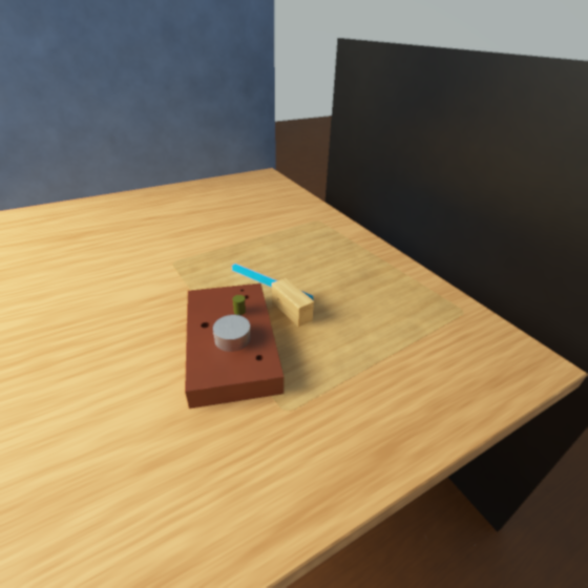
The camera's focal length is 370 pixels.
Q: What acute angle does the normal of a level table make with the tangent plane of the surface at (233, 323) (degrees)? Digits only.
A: 90
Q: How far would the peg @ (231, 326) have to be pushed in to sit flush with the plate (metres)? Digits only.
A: 0.022
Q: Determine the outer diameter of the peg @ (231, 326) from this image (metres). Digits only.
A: 0.047
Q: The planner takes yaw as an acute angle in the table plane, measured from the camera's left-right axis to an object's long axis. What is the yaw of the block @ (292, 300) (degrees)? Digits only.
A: 55
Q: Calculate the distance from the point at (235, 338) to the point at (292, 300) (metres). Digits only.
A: 0.124
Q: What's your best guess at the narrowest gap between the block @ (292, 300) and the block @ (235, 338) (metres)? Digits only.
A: 0.015
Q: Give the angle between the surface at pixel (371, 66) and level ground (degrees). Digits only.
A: 90
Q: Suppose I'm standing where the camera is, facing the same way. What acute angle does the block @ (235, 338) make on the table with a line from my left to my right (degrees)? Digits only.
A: 78
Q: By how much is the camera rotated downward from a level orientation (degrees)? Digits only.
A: 37
